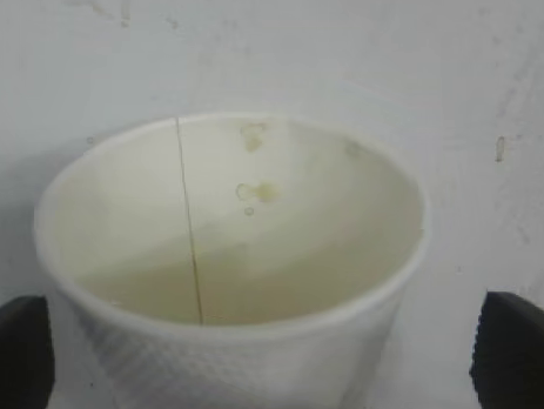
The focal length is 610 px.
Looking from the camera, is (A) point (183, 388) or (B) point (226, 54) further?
(B) point (226, 54)

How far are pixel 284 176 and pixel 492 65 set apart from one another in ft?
0.203

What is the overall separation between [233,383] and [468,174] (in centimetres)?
9.4

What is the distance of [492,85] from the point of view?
0.514ft

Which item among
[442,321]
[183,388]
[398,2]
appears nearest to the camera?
[183,388]

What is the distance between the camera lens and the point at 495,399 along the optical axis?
0.382 feet

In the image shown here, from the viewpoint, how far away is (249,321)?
0.194 m

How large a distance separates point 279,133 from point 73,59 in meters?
0.059

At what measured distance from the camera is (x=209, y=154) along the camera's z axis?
16.9 cm

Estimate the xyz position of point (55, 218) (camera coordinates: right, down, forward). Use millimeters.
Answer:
(-49, 3, 138)

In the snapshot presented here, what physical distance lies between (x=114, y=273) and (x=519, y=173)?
11.3cm

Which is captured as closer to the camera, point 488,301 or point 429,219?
point 488,301

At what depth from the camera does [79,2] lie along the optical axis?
15.7cm

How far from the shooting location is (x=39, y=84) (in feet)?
0.551

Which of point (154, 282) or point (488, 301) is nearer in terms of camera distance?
point (488, 301)

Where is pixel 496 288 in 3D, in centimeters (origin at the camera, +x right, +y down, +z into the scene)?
(6.9, 2.6, 18.8)

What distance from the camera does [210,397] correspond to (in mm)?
113

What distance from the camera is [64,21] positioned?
0.523 feet

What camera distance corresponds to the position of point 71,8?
0.517 feet

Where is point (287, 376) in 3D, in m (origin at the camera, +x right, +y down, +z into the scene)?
(0.003, 0.031, 0.111)

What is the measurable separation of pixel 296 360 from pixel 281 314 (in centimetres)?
8.3

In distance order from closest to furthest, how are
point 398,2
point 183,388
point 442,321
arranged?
point 183,388 → point 398,2 → point 442,321

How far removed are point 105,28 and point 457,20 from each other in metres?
0.090
